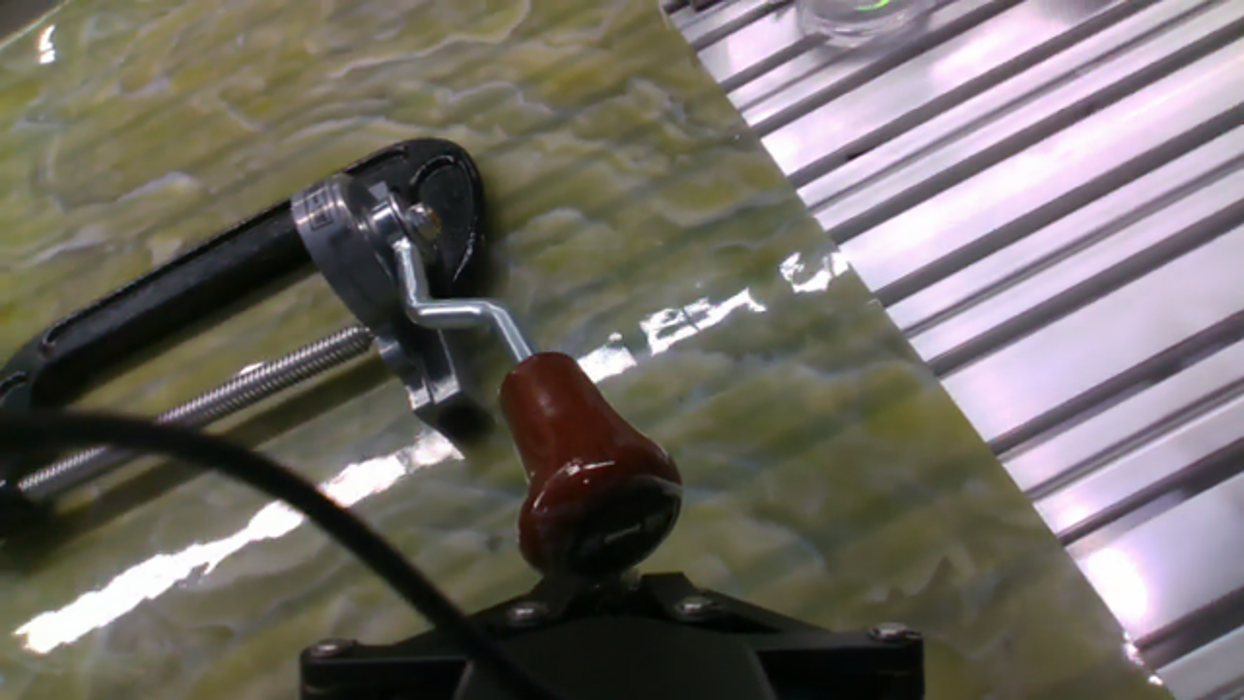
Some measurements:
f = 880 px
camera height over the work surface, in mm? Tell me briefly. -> The camera is 319 mm above the work surface.
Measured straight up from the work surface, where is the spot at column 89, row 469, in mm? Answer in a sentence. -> Measured up from the work surface, the spot at column 89, row 469 is at 19 mm.
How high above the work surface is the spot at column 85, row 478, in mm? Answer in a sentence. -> Measured up from the work surface, the spot at column 85, row 478 is at 16 mm.
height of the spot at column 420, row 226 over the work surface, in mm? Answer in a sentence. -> Measured up from the work surface, the spot at column 420, row 226 is at 61 mm.
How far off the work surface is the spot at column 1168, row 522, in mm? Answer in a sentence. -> Relative to the work surface, the height of the spot at column 1168, row 522 is 0 mm.
